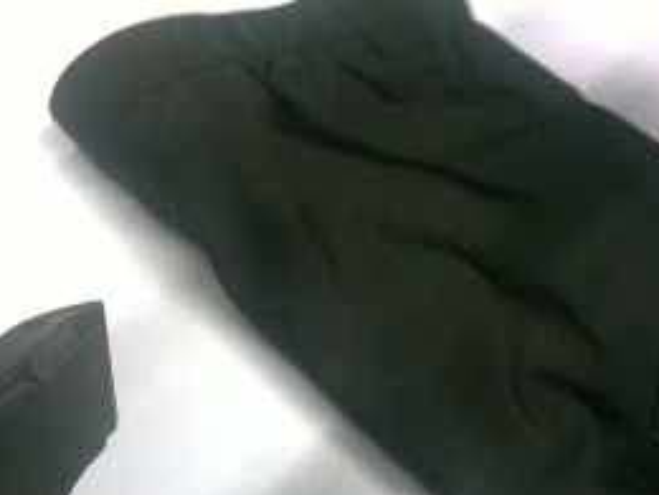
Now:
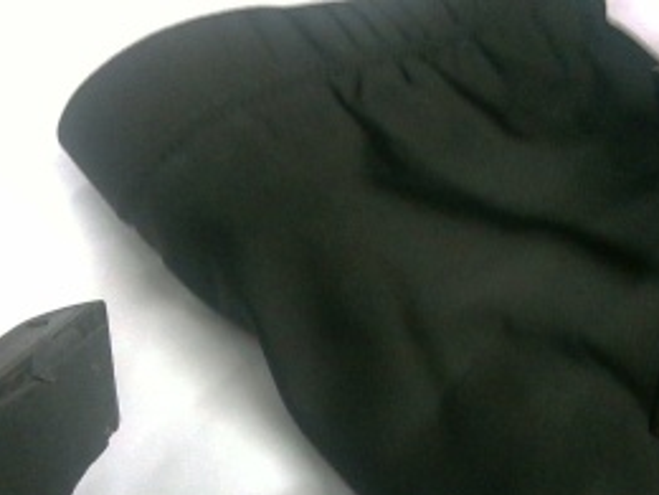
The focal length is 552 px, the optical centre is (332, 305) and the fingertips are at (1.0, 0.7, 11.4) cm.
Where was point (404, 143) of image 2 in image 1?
[305, 106]
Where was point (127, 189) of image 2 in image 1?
[101, 141]
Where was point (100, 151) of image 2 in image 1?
[78, 118]
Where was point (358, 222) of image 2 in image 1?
[274, 163]
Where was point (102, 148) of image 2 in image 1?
[80, 116]
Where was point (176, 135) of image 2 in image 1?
[134, 99]
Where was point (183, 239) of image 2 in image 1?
[143, 174]
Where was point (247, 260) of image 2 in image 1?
[191, 187]
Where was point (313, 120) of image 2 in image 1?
[234, 89]
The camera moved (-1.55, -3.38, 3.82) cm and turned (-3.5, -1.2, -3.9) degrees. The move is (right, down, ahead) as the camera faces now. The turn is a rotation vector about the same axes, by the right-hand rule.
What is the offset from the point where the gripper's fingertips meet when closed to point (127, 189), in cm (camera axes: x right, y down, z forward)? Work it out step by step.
Same point in image 1: (101, 141)
Lens distortion: small
Corrected for the turn = (101, 141) rotated by (3.5, 1.2, 3.9) degrees = (123, 90)
Shift in y = 90 − 189 = -99 px
Pixels from centre = 90 − 305 = -215 px
Depth = (focal length × move down − pixels from centre × move ahead) ÷ shift = (552 × (-3.38) − (-215) × 3.82) ÷ (-99) = (-1865.76 − (-821.3)) ÷ (-99) = -1044.46 ÷ (-99) = 10.6 cm
Right of the camera = (x − centre x) × depth ÷ focal length = (127 − 332) × 10.6 ÷ 552 = -3.9 cm
Down from the camera = (y − centre y) × depth ÷ focal length = (189 − 305) × 10.6 ÷ 552 = -2.2 cm
Offset = (right, down, depth) − fingertips = (-3.9, -2.2, 10.6) − (1.0, 0.7, 11.4) = (-4.9, -2.9, -0.8) cm
If I closed now, would that point be between the fingertips? no
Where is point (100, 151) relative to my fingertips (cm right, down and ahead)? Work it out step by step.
Same point in image 1: (78, 118)
Lens distortion: small
Corrected for the turn = (78, 118) rotated by (3.5, 1.2, 3.9) degrees = (101, 65)
Shift in y = 65 − 151 = -86 px
Pixels from centre = 65 − 305 = -240 px
Depth = (focal length × move down − pixels from centre × move ahead) ÷ shift = (552 × (-3.38) − (-240) × 3.82) ÷ (-86) = (-1865.76 − (-916.8)) ÷ (-86) = -948.96 ÷ (-86) = 11.0 cm
Right of the camera = (x − centre x) × depth ÷ focal length = (100 − 332) × 11.0 ÷ 552 = -4.6 cm
Down from the camera = (y − centre y) × depth ÷ focal length = (151 − 305) × 11.0 ÷ 552 = -3.1 cm
Offset = (right, down, depth) − fingertips = (-4.6, -3.1, 11.0) − (1.0, 0.7, 11.4) = (-5.6, -3.8, -0.4) cm
If I closed now, would that point be between the fingertips? no
